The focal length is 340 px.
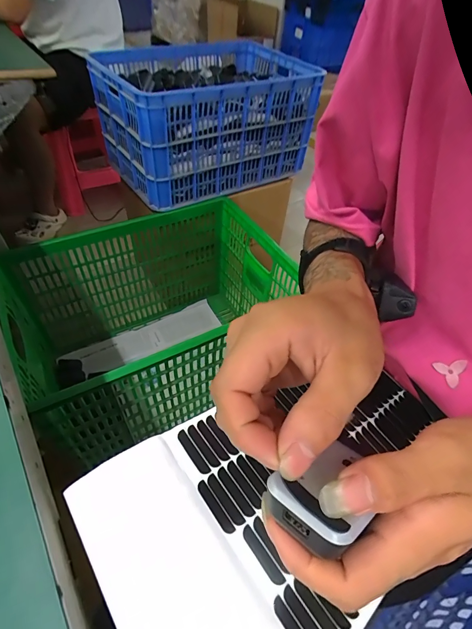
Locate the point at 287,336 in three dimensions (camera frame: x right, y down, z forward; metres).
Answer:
(0.024, 0.010, 0.159)

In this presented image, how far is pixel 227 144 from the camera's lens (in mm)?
940

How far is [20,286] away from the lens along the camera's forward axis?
2.954 feet

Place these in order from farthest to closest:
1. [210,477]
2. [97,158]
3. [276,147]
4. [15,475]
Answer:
[97,158] > [276,147] > [210,477] > [15,475]

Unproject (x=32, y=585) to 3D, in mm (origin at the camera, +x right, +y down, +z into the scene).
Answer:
(-102, 137, 172)

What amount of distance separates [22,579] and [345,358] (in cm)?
19.8

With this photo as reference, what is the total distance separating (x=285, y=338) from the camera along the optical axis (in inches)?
6.24

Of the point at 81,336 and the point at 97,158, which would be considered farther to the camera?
the point at 97,158

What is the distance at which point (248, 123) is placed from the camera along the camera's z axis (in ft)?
3.065

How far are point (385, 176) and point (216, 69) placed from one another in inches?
40.51

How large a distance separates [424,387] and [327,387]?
0.191m

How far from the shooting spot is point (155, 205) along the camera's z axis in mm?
955

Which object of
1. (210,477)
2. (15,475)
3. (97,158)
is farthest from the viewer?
(97,158)

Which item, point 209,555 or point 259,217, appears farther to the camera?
point 259,217

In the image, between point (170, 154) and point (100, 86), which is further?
point (100, 86)

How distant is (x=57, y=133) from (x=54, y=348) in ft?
2.930

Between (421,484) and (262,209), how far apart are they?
1045 millimetres

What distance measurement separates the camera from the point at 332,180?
311 mm

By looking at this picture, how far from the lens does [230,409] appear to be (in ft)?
0.496

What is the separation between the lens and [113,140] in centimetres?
101.8

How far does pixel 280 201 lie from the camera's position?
113.5 cm

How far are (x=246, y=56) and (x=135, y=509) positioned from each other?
1.339 m

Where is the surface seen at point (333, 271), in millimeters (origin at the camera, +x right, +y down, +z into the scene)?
(73, -32, 254)
